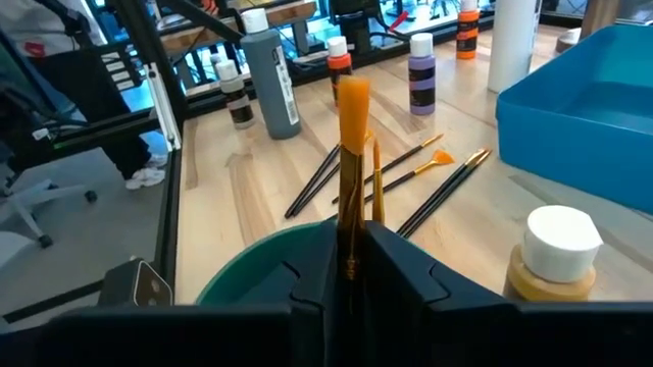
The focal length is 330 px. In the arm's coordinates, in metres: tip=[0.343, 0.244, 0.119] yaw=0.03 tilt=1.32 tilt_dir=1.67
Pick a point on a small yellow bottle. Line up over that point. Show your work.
Small yellow bottle: pixel (552, 273)
Going straight down, the gripper lands at: (357, 237)
Gap right in the image: about 0.074 m
Gap up in the image: about 0.013 m (measured in the arm's xy plane; from this camera angle, the point appears below the landing spot)
Image right, in the arm's axes = (cos(yaw), sin(yaw)) = (cos(0.03), sin(0.03)) = (1.000, 0.030)
Image up, in the arm's axes = (-sin(yaw), cos(yaw)) = (-0.030, 1.000)
Move = gap right * image right + gap up * image up = 0.074 * (1.000, 0.030) + 0.013 * (-0.030, 1.000) = (0.074, 0.015) m
Goal = tip + move = (0.343, 0.244) + (0.074, 0.015) = (0.417, 0.259) m
Distance to move = sqrt(0.074^2 + 0.015^2) = 0.076 m
Lined up before the move (within 0.02 m)? 0.076 >= 0.02, so no
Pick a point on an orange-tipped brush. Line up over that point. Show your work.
Orange-tipped brush: pixel (441, 158)
Going straight down, the gripper lands at: (357, 237)
Gap right in the image: about 0.083 m
Gap up in the image: about 0.228 m
Image right, in the arm's axes = (cos(yaw), sin(yaw)) = (cos(0.03), sin(0.03)) = (1.000, 0.030)
Image up, in the arm's axes = (-sin(yaw), cos(yaw)) = (-0.030, 1.000)
Move = gap right * image right + gap up * image up = 0.083 * (1.000, 0.030) + 0.228 * (-0.030, 1.000) = (0.076, 0.230) m
Goal = tip + move = (0.343, 0.244) + (0.076, 0.230) = (0.419, 0.474) m
Distance to move = sqrt(0.076^2 + 0.230^2) = 0.242 m
Lined up before the move (within 0.02 m)? 0.242 >= 0.02, so no
